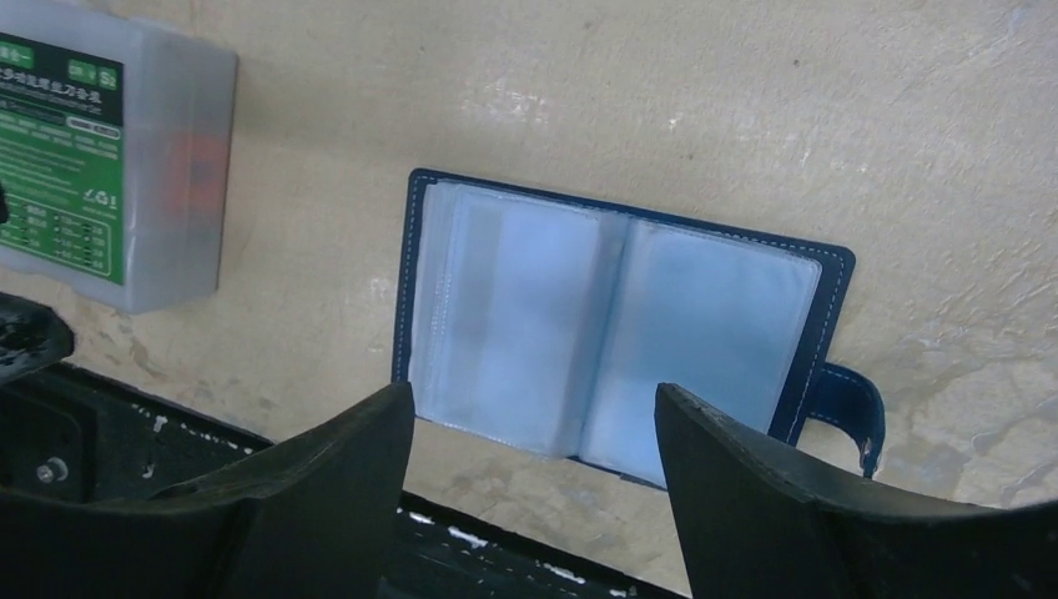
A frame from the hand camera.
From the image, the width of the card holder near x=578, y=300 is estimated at 4 in.
